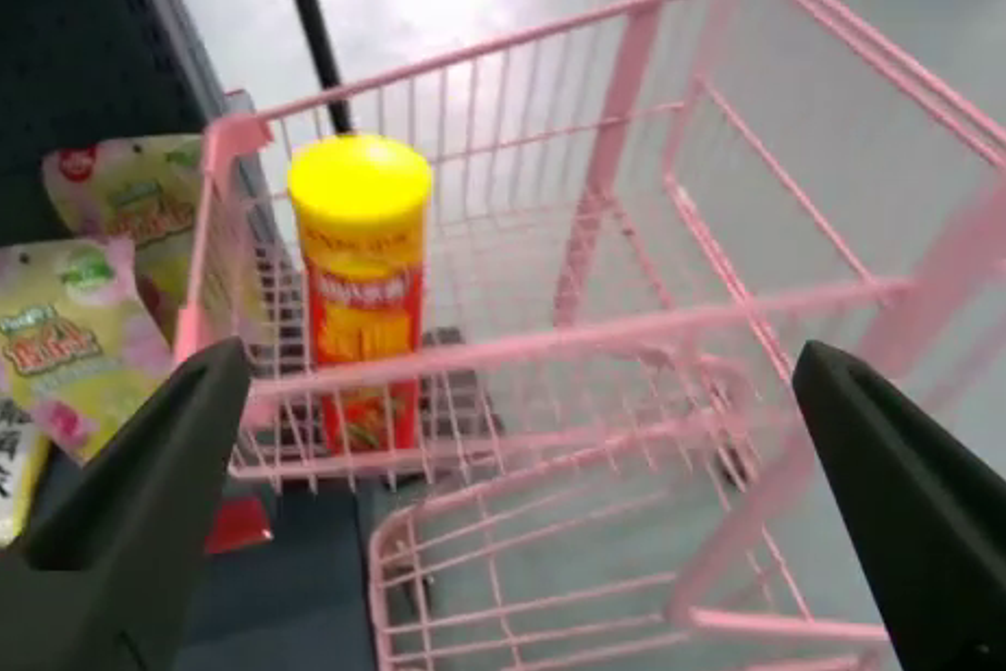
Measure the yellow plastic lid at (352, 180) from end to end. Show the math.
Real size ≈ 6.7 cm
Endpoints: (288, 180), (430, 180)
Apparent size = 430 - 288 = 142 px
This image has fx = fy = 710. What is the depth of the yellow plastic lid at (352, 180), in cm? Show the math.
Depth = focal length * real size / apparent size = 710 * 6.7 / 142 = 33.5 cm
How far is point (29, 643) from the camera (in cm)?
6.7
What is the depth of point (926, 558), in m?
0.09
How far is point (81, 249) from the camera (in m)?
0.52
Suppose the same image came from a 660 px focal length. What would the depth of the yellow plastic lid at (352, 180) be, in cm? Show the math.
Depth = focal length * real size / apparent size = 660 * 6.7 / 142 = 31.1 cm
